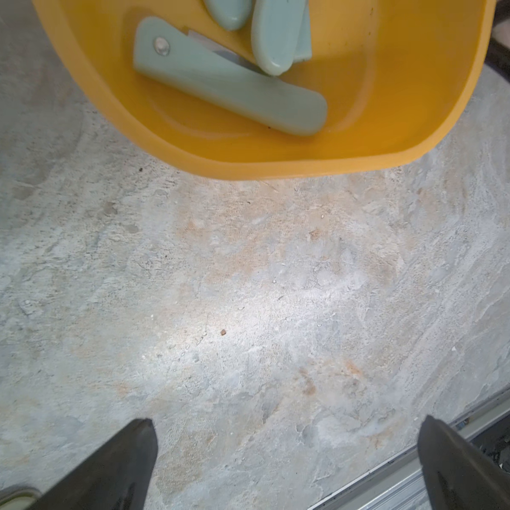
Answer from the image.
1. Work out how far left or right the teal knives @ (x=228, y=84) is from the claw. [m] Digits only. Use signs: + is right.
-0.03
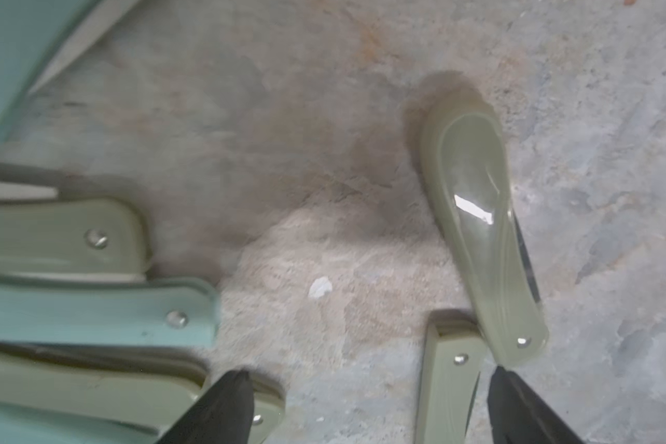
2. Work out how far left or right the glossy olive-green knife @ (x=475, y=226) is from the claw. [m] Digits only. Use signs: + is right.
0.03
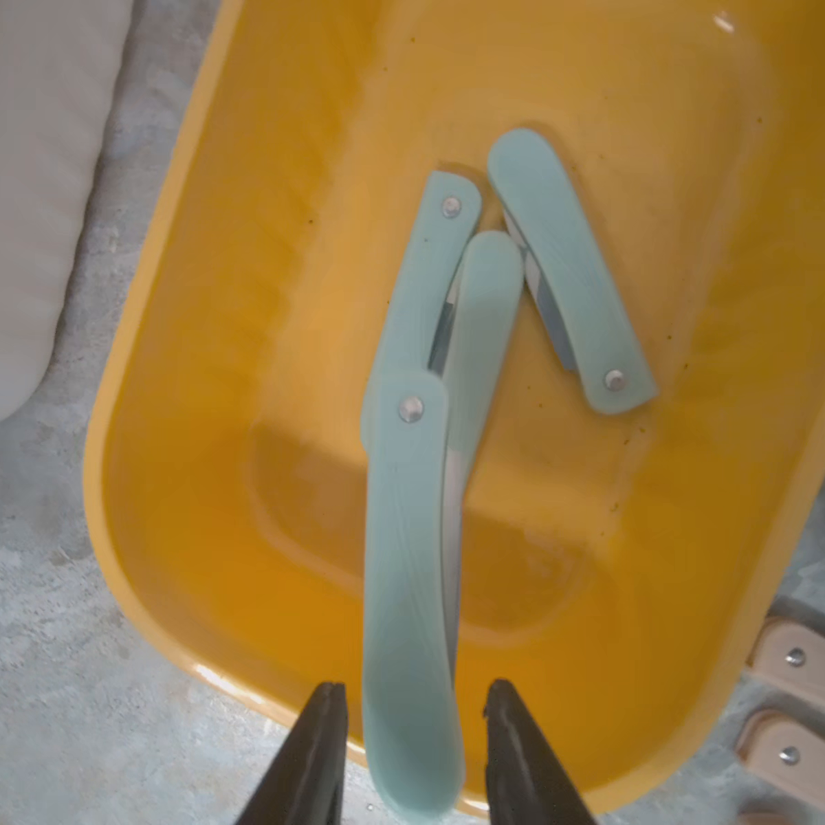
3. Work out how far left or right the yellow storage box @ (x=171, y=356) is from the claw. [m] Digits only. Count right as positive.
-0.07
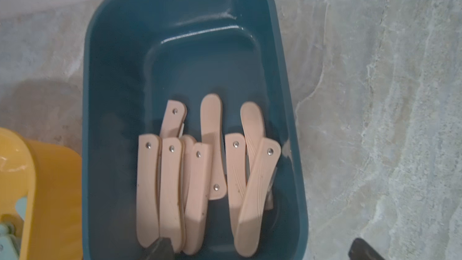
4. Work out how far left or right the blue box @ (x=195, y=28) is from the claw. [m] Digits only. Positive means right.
-0.07
